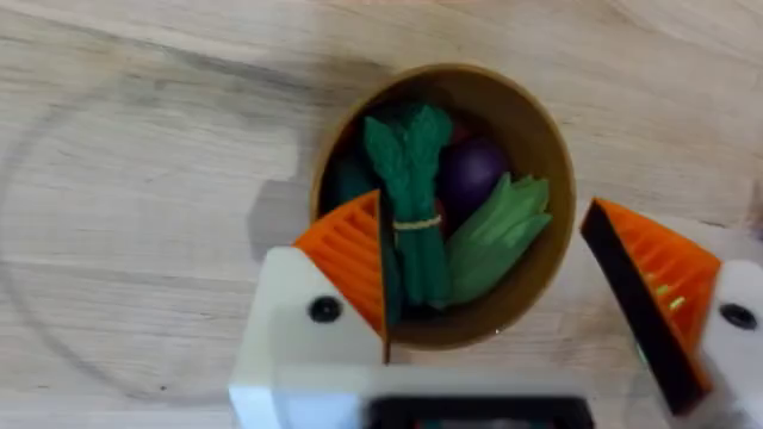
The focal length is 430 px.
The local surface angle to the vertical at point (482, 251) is 66°.
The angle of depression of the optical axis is 75°.
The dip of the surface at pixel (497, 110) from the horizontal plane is 78°.
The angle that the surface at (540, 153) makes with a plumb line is 16°.
